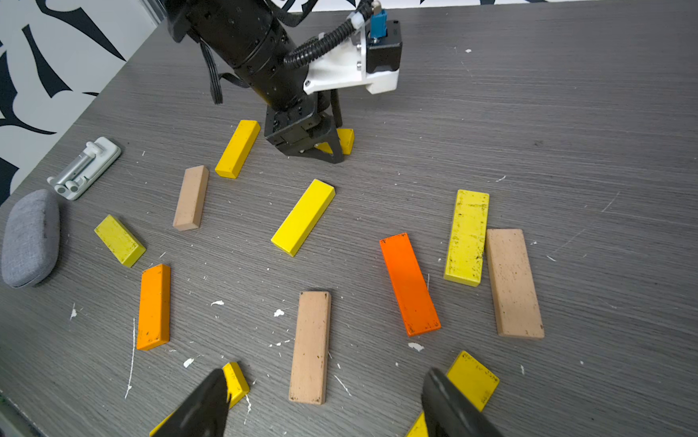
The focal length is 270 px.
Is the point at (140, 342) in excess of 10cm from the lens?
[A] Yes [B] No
[A] Yes
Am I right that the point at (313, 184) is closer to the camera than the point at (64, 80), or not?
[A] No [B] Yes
[B] Yes
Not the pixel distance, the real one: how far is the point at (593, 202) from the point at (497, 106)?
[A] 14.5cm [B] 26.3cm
[A] 14.5cm
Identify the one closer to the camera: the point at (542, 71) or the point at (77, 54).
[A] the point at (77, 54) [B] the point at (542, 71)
[B] the point at (542, 71)
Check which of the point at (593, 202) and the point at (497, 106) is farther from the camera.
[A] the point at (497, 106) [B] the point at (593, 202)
[A] the point at (497, 106)
